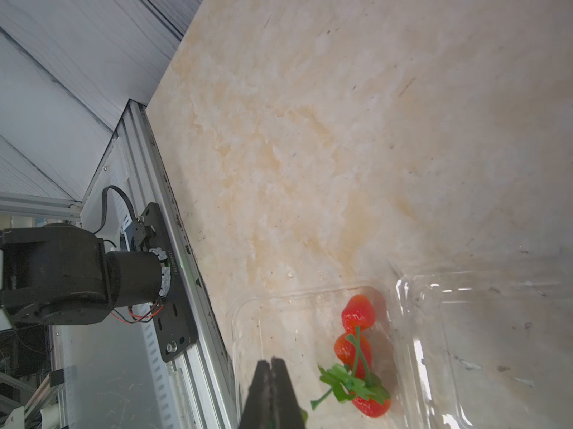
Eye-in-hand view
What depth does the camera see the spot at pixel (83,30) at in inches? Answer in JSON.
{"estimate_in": 12.7}
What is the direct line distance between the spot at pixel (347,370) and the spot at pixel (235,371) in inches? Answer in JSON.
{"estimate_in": 5.2}
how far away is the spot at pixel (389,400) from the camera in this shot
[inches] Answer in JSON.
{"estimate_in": 6.2}
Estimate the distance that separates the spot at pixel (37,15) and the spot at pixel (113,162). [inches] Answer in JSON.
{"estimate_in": 7.7}
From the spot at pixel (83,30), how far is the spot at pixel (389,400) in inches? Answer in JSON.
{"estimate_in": 20.5}
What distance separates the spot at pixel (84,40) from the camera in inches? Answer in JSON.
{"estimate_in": 13.0}
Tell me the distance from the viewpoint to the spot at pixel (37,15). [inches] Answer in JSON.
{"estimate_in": 11.6}
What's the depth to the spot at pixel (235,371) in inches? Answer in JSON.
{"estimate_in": 9.2}
